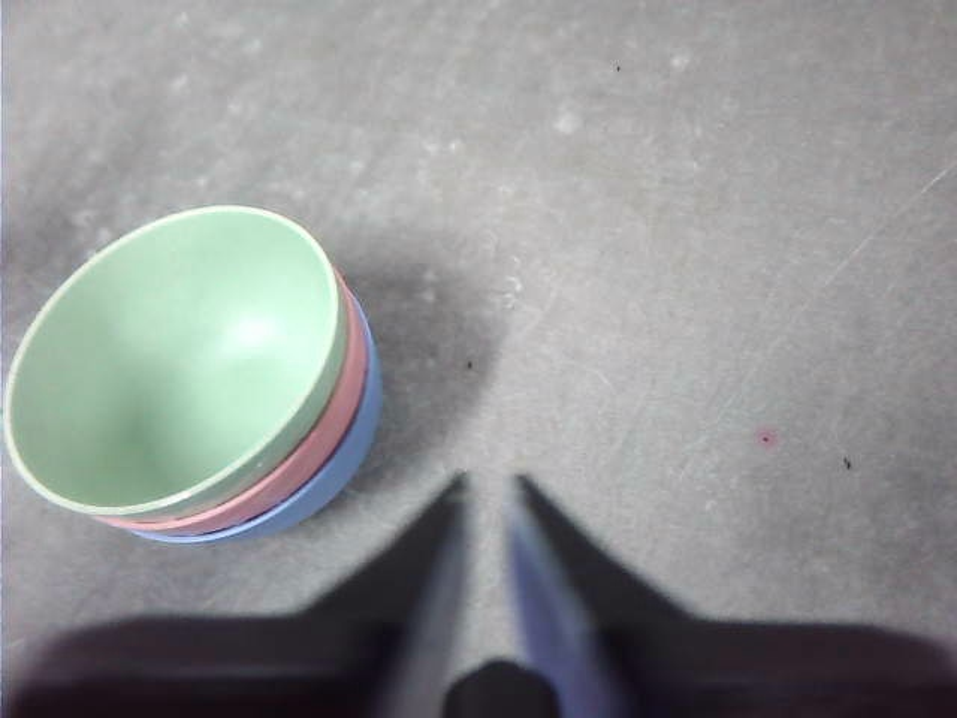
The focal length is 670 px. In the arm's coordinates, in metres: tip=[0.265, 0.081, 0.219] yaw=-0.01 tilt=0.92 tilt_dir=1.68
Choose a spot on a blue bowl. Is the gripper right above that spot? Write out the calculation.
Blue bowl: at (320, 489)
Where the gripper would land: (552, 643)
Gap right in the image: about -0.095 m
Gap up in the image: about 0.054 m
Image right, in the arm's axes = (cos(yaw), sin(yaw)) = (cos(-0.01), sin(-0.01)) = (1.000, -0.010)
Image up, in the arm's axes = (-sin(yaw), cos(yaw)) = (0.010, 1.000)
Move = gap right * image right + gap up * image up = -0.095 * (1.000, -0.010) + 0.054 * (0.010, 1.000) = (-0.094, 0.055) m
Target = tip + move = (0.265, 0.081) + (-0.094, 0.055) = (0.171, 0.136) m
Distance to move = sqrt((-0.094)^2 + 0.055^2) = 0.109 m
Lined up (within 0.02 m)? 0.109 >= 0.02, so no
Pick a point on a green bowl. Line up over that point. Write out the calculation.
Green bowl: at (181, 362)
Where the gripper would land: (552, 643)
Gap right in the image: about -0.185 m
Gap up in the image: about 0.131 m
Image right, in the arm's axes = (cos(yaw), sin(yaw)) = (cos(-0.01), sin(-0.01)) = (1.000, -0.010)
Image up, in the arm's axes = (-sin(yaw), cos(yaw)) = (0.010, 1.000)
Move = gap right * image right + gap up * image up = -0.185 * (1.000, -0.010) + 0.131 * (0.010, 1.000) = (-0.184, 0.133) m
Target = tip + move = (0.265, 0.081) + (-0.184, 0.133) = (0.081, 0.214) m
Distance to move = sqrt((-0.184)^2 + 0.133^2) = 0.227 m
Lined up already (within 0.02 m)? 0.227 >= 0.02, so no
